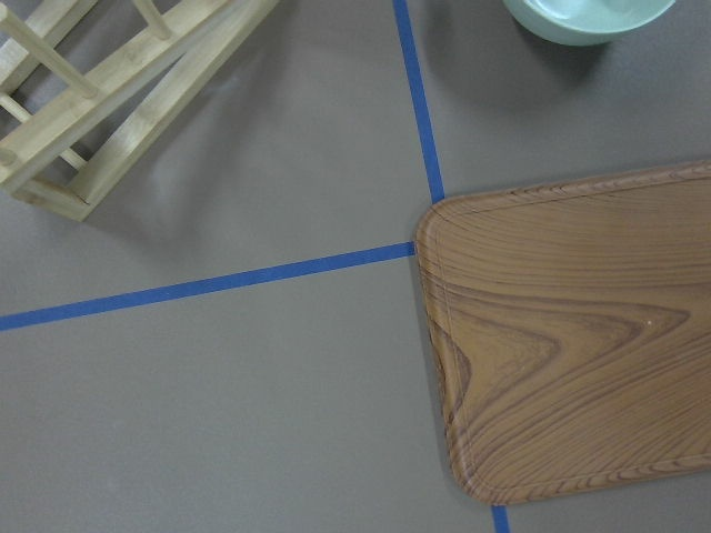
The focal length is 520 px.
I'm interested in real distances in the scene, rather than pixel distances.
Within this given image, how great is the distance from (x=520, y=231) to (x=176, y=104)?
0.253 meters

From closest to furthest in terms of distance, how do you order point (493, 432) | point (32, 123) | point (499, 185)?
1. point (32, 123)
2. point (493, 432)
3. point (499, 185)

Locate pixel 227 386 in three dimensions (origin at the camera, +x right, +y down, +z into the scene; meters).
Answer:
(-0.089, 0.081, 0.358)

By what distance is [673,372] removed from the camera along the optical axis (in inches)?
13.82

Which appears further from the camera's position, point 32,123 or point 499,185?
point 499,185

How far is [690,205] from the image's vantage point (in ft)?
1.175

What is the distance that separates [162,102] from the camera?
35.4 cm

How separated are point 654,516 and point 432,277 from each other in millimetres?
228

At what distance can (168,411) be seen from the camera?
35.6 cm

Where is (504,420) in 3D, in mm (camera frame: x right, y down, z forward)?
(100, 102, 348)

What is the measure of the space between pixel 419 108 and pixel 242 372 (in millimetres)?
227

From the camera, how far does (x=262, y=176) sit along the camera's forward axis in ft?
1.210

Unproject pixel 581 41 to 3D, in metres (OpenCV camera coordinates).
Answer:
(0.151, -0.153, 0.345)

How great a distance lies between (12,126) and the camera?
0.367m

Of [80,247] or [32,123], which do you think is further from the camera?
[80,247]

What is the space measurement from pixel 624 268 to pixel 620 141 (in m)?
0.095

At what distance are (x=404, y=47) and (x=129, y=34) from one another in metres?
0.200

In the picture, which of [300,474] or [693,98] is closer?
[300,474]

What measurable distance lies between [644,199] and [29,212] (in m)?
0.431

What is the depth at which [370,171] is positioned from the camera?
1.216 ft

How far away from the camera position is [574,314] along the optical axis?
0.352 meters

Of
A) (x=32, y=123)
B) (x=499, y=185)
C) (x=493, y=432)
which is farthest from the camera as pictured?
(x=499, y=185)

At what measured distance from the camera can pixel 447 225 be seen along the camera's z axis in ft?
1.167
